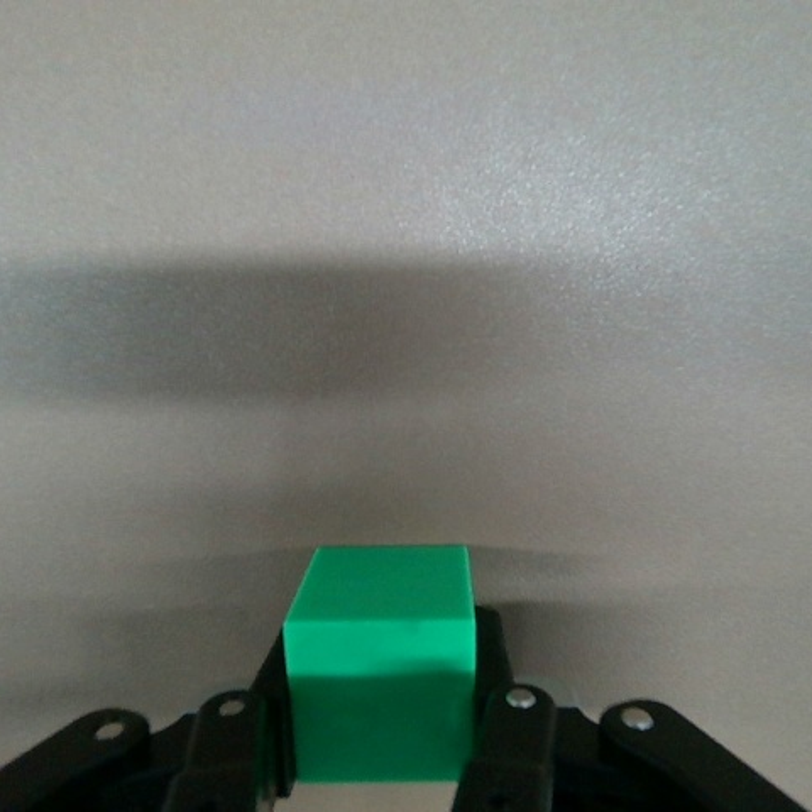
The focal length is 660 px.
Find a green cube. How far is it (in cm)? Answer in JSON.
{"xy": [381, 652], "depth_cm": 12.1}
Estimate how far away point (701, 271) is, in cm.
13.4
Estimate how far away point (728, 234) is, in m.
0.133
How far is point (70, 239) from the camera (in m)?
0.133
